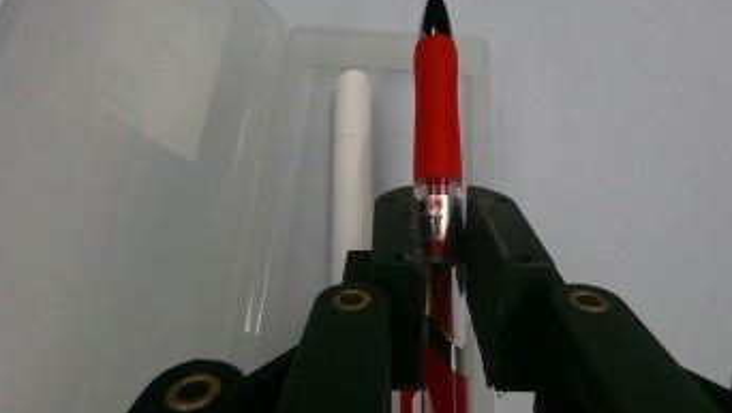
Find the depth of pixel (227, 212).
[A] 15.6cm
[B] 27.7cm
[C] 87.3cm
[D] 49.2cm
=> A
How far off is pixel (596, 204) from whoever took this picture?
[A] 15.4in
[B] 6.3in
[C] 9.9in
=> B
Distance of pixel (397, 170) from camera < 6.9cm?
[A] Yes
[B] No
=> B
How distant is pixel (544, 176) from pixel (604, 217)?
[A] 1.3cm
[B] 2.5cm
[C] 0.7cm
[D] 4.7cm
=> B
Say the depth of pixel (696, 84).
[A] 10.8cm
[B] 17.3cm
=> B
